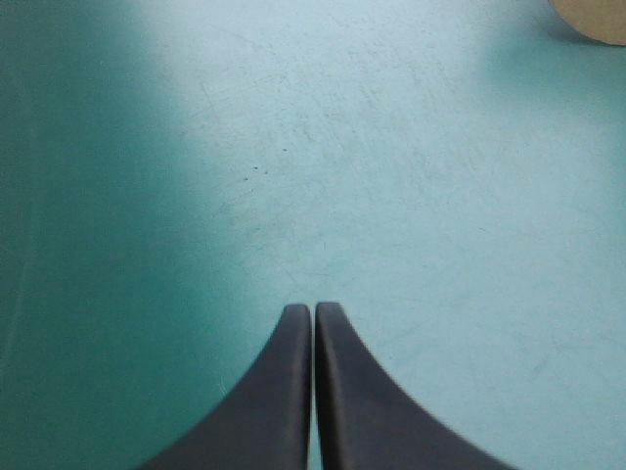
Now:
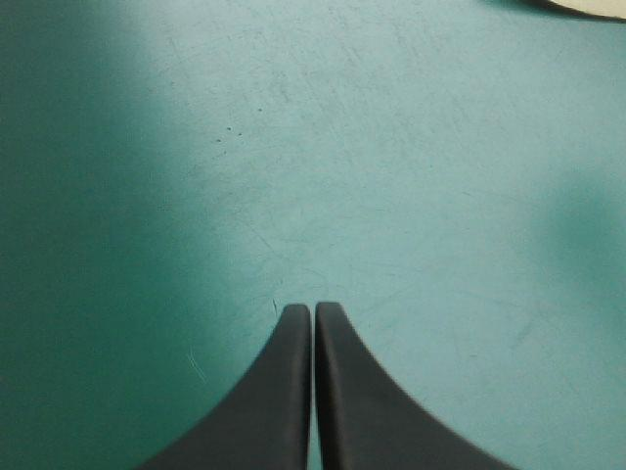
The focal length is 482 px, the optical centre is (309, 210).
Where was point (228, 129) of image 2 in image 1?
[255, 168]
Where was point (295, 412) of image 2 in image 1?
on the gripper
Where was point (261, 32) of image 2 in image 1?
[285, 76]
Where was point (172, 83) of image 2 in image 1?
[203, 125]
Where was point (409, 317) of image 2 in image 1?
[428, 349]
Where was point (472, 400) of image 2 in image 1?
[491, 432]
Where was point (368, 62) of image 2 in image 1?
[386, 103]
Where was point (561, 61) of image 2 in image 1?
[573, 100]
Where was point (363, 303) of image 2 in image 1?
[384, 335]
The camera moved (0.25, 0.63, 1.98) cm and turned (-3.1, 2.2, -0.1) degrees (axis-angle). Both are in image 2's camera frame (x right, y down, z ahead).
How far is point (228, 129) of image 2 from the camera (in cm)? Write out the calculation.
In image 1: (255, 168)
Lens distortion: small
Without the rotation = (255, 168) rotated by (3.1, -2.2, 0.1) degrees = (236, 141)
Parallax in y = 141 − 129 = 12 px
Pixels from centre = 141 − 210 = -69 px
Depth = (focal length × move down − pixels from centre × move ahead) / parallax = (482 × 0.63 − (-69) × 1.98) / 12 = (303.66 − (-136.62)) / 12 = 440.28 / 12 = 36.7 cm
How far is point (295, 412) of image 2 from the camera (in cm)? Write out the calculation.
In image 1: it moves with the camera, so can't triangulate
Depth ≈ 7.3 cm
